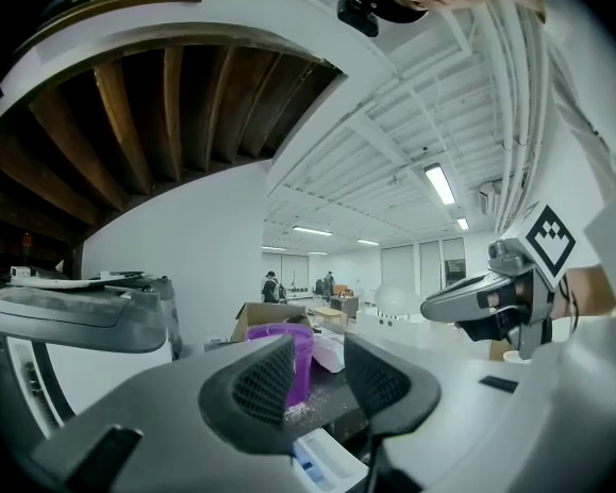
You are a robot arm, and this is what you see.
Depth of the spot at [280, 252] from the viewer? 523.7 centimetres
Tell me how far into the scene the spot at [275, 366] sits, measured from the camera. 8.3 centimetres
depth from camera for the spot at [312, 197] 299.3 centimetres
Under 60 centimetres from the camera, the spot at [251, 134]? no
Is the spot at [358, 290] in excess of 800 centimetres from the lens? no
